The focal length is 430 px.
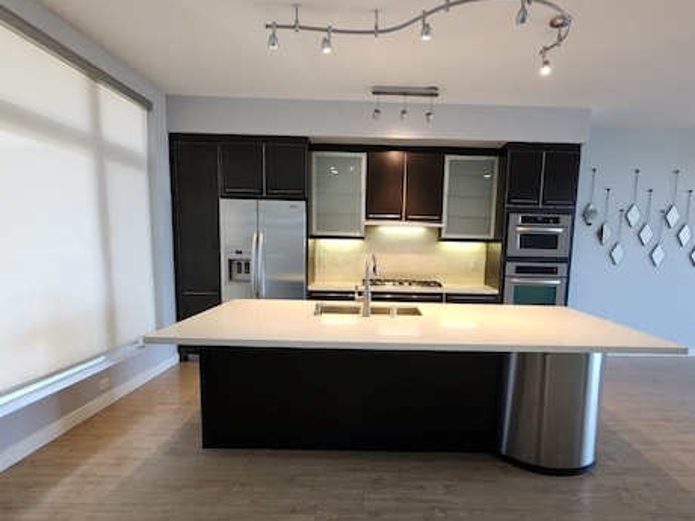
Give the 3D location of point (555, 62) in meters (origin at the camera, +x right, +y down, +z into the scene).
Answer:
(1.54, -1.44, 3.23)

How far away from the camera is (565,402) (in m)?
2.31

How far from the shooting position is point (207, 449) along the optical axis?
268 cm

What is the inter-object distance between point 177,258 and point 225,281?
537 millimetres

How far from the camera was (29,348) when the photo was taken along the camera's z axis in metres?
2.75

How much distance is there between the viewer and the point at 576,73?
3400 millimetres

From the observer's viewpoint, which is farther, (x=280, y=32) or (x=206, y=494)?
(x=280, y=32)

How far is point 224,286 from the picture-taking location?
14.9ft

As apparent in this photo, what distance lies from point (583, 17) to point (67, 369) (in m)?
4.00

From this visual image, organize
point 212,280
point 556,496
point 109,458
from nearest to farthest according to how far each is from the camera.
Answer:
point 556,496, point 109,458, point 212,280

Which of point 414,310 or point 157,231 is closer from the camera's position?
point 414,310

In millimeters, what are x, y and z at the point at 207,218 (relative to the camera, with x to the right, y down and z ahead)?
(-1400, -408, 4539)

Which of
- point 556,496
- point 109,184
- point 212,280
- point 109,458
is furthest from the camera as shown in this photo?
point 212,280

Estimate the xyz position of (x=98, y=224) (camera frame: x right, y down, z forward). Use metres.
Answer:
(-1.90, -0.26, 3.51)

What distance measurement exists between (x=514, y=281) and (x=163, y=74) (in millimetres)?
3784

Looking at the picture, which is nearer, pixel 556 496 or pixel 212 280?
pixel 556 496

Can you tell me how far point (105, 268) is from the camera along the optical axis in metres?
3.56

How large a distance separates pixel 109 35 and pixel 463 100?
115 inches

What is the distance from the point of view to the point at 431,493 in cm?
216

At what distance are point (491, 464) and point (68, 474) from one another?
94.6 inches

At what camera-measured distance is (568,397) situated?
2309 mm

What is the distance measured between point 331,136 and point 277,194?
2.62 ft

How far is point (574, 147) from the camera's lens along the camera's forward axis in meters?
4.34
